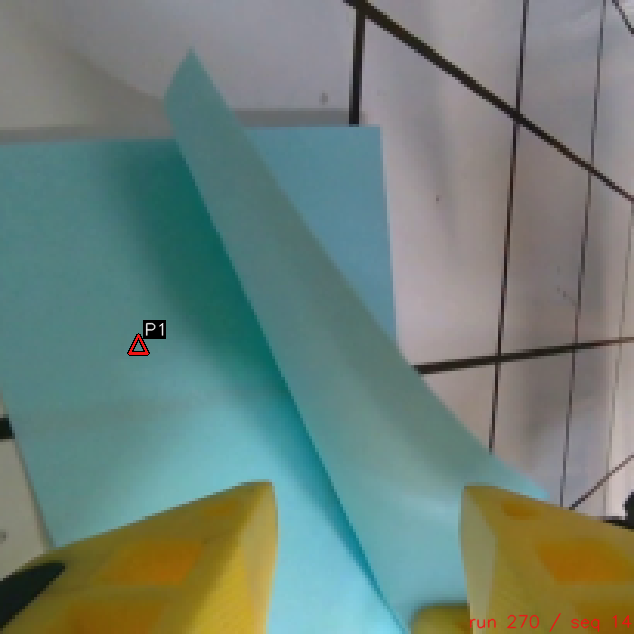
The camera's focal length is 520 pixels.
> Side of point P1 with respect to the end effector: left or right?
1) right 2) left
2
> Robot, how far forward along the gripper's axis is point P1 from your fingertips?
17 mm
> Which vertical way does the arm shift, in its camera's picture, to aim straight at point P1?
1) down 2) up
2
